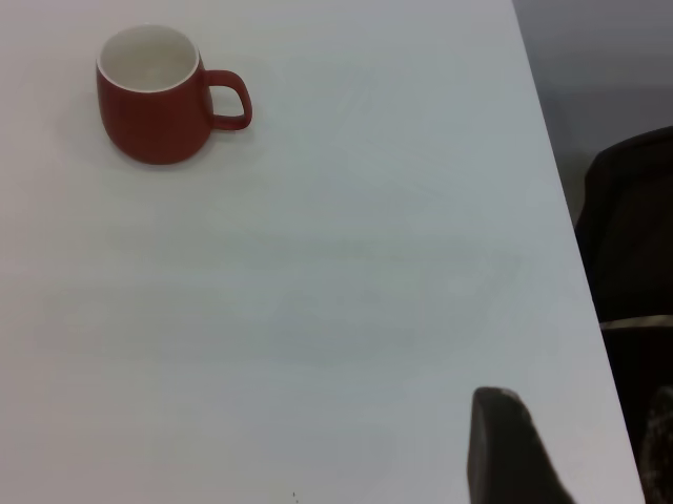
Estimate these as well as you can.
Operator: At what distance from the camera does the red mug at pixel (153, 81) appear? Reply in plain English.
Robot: The photo places the red mug at pixel (153, 81) at a depth of 56.7cm.
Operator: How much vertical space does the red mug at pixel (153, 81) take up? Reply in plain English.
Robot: The red mug at pixel (153, 81) rises 9.3cm from the work surface.
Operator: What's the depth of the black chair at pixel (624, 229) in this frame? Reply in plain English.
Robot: The distance between the lens and the black chair at pixel (624, 229) is 67.6cm.
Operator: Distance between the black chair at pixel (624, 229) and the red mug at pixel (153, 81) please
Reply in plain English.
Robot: The estimated distance from the red mug at pixel (153, 81) to the black chair at pixel (624, 229) is 49.2cm.
